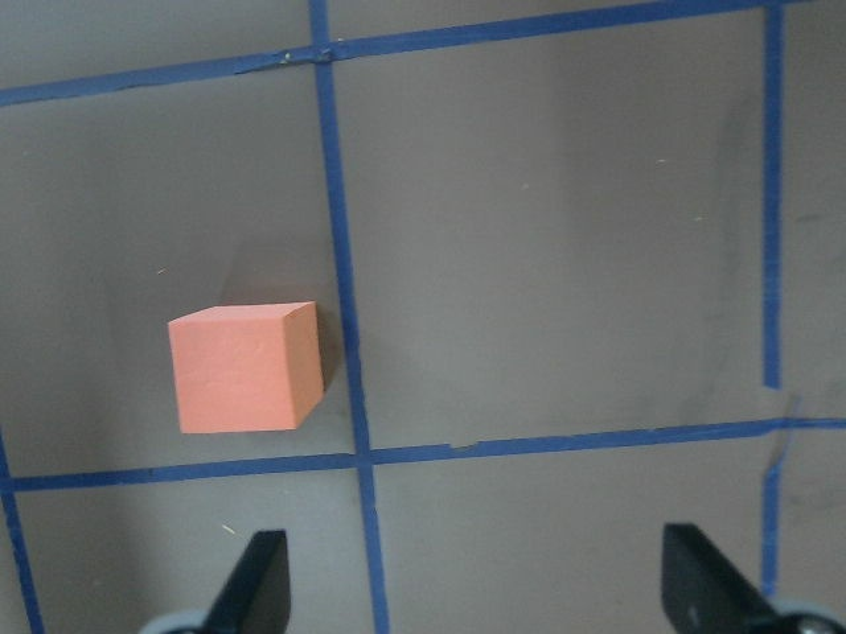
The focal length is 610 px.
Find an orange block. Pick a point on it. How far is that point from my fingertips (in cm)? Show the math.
Where the fingertips would meet: at (471, 539), depth ≈ 16.0 cm
Orange block: at (247, 375), depth ≈ 31.1 cm
Ahead = object depth − fingertip depth = 31.1 − 16.0 = 15.1 cm
Right of the fingertips ≈ -10.2 cm
Down from the fingertips ≈ -2.9 cm
Straight-line distance = √(ahead² + right² + down²) = √(15.1² + (-10.2)² + (-2.9)²) = 18.5 cm
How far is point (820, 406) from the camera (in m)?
0.356
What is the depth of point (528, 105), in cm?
33.7
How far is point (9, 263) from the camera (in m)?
0.372
